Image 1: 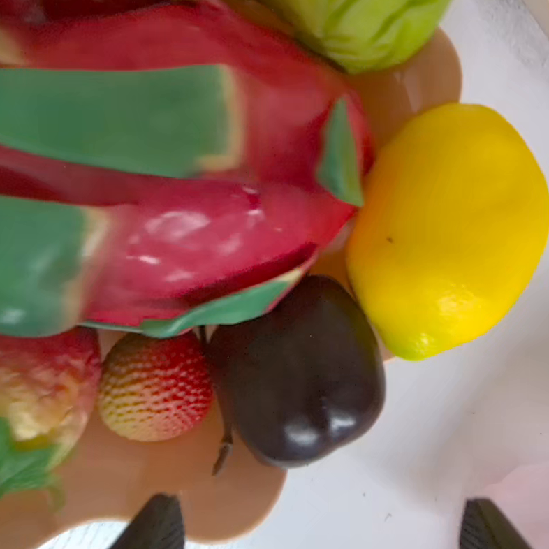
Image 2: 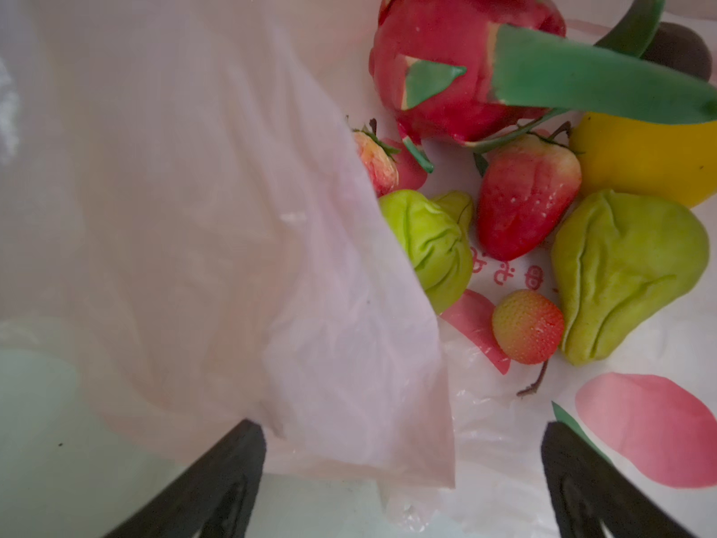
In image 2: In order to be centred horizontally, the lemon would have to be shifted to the left.
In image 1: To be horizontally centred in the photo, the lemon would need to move left.
